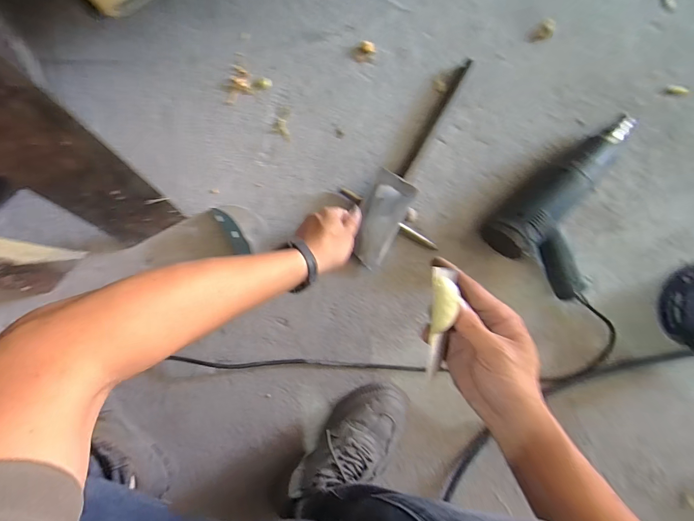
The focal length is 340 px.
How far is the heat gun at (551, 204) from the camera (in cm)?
53.7
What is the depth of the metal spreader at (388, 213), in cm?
52.5
